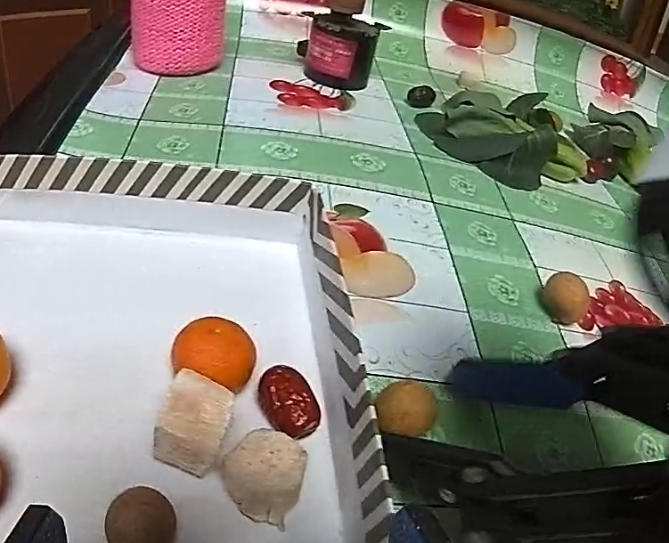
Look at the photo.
Query: Which is at less depth: pixel (x=128, y=76) or the red date?
Result: the red date
Query: Where in the image can you see a brown round fruit?
Result: (x=140, y=523)
Query: Tell me how far into the scene pixel (x=24, y=441) sits, measured from the camera.
Result: 16.0 centimeters
Query: Check whether the camera can see a dark jar. Write 1 for yes and 0 for no.
Result: 1
